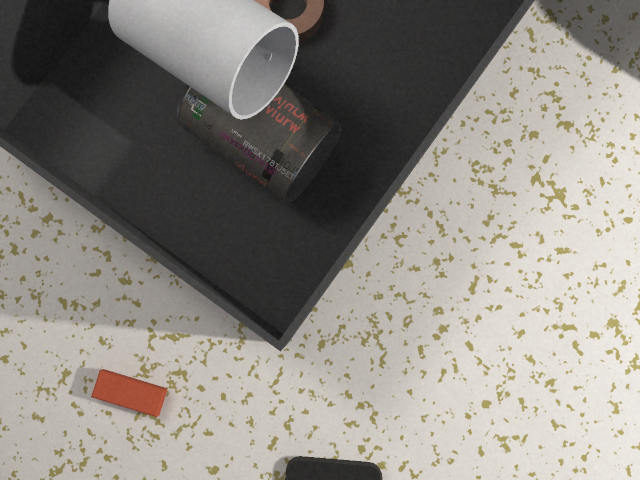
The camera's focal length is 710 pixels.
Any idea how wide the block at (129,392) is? 2.2 cm or so.
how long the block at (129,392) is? around 5.5 cm
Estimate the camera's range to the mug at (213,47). Approximately 44.9 cm.
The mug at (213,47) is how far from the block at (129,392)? 27.9 cm or so.
